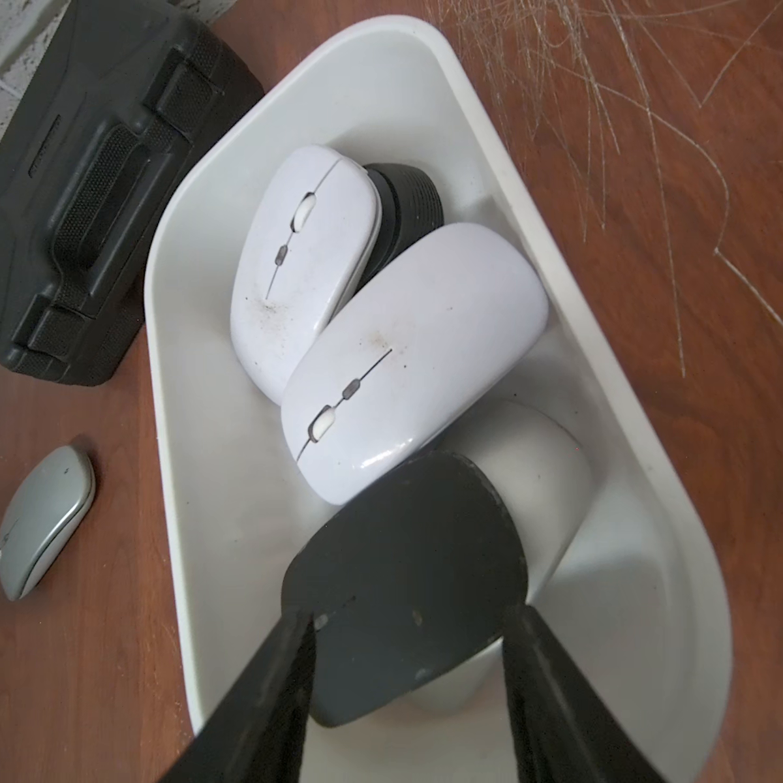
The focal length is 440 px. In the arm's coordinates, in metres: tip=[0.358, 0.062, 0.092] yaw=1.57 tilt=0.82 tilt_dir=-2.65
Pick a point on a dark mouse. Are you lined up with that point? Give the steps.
Dark mouse: pixel (402, 563)
Spot straight below the gripper: (462, 605)
Error right in the image ~ -0.019 m
Error up in the image ~ 0.009 m
Image right, in the arm's axes = (cos(yaw), sin(yaw)) = (cos(1.57), sin(1.57)) = (0.001, 1.000)
Image up, in the arm's axes = (-sin(yaw), cos(yaw)) = (-1.000, 0.001)
Move = error right * image right + error up * image up = -0.019 * (0.001, 1.000) + 0.009 * (-1.000, 0.001) = (-0.009, -0.019) m
New position = tip + move = (0.358, 0.062) + (-0.009, -0.019) = (0.349, 0.043) m
Distance to move = sqrt((-0.009)**2 + (-0.019)**2) = 0.021 m
Lined up (within 0.02 m)? 0.021 >= 0.02, so no
